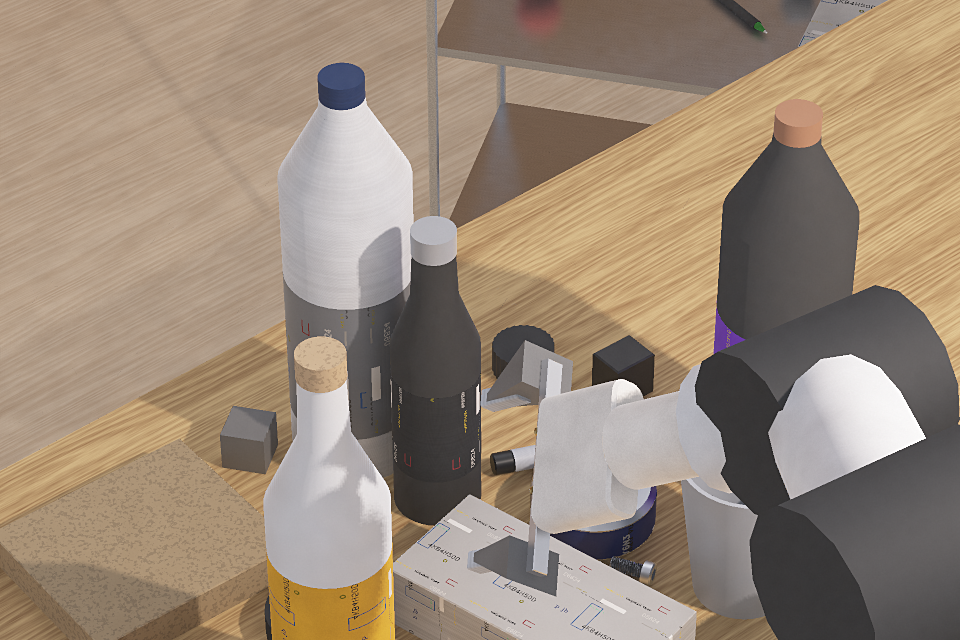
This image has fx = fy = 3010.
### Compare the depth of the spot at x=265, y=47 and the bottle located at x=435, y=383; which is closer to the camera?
the bottle located at x=435, y=383

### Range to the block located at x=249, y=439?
2.07 metres

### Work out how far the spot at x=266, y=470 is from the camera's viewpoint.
2.09 metres

